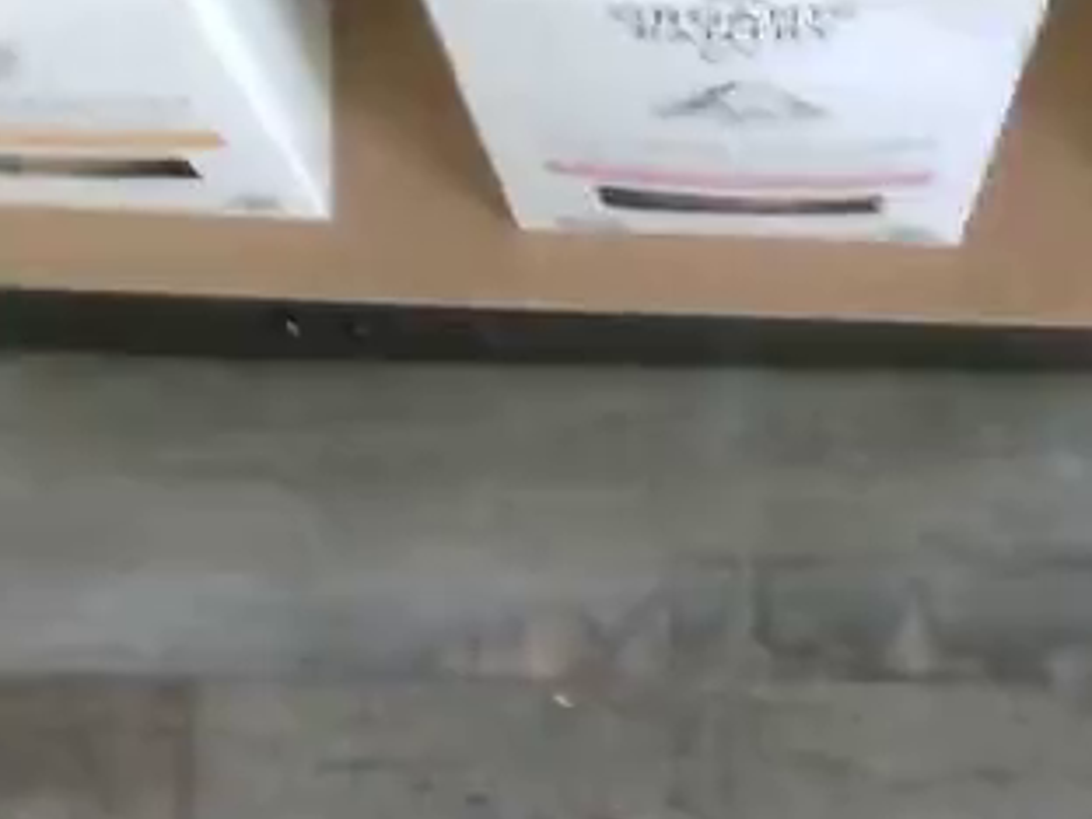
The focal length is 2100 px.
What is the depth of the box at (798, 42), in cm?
42.1
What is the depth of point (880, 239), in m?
0.561
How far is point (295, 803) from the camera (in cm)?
62.6
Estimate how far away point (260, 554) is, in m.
0.632
